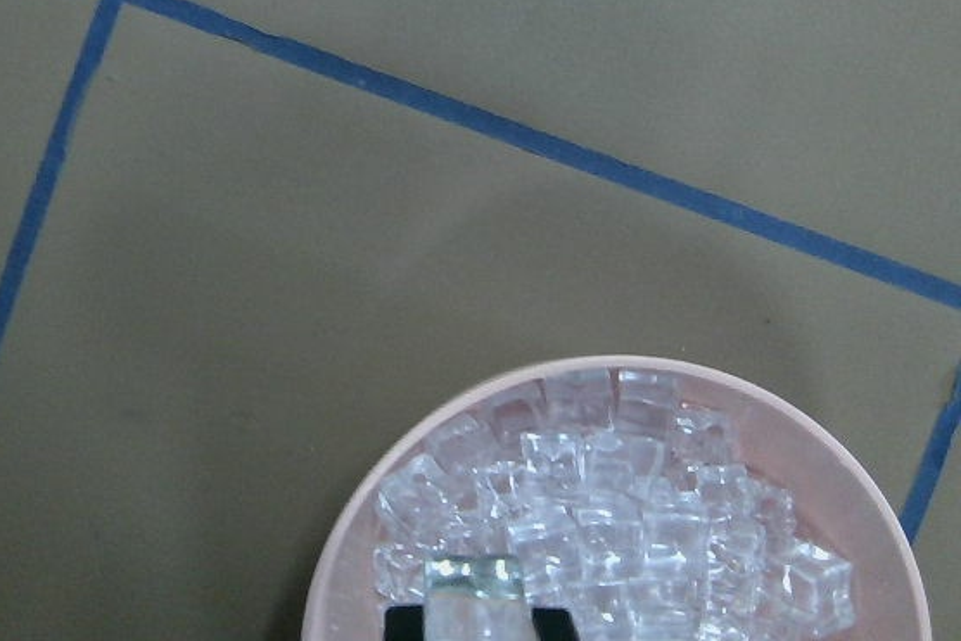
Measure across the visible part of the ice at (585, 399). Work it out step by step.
Physical span ≈ 2.3 cm
Edge pixels: (547, 399), (612, 399)
Span in the image = 612 - 547 = 65 px
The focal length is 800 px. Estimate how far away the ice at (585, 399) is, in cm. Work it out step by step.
Depth = focal length * physical span / span in the image = 800 * 2.3 / 65 = 28.3 cm
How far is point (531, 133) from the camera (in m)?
0.346
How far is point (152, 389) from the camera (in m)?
0.351
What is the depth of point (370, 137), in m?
0.347
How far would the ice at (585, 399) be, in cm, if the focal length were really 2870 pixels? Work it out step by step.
Depth = focal length * physical span / span in the image = 2870 * 2.3 / 65 = 101.6 cm
